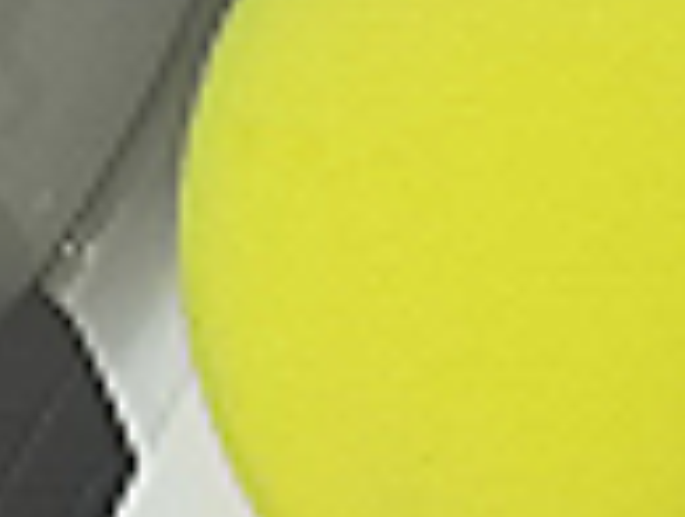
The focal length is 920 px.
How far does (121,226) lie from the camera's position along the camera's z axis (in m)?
0.38

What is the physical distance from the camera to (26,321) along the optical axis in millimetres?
684

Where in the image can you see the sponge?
[648, 258]

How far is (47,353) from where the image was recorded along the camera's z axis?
708 mm

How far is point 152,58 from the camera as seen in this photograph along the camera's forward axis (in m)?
0.35

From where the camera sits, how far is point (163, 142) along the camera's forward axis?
0.36m

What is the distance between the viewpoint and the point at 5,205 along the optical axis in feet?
1.20

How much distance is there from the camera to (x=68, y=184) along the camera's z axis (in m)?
0.37

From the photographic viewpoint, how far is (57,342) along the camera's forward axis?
0.71 m
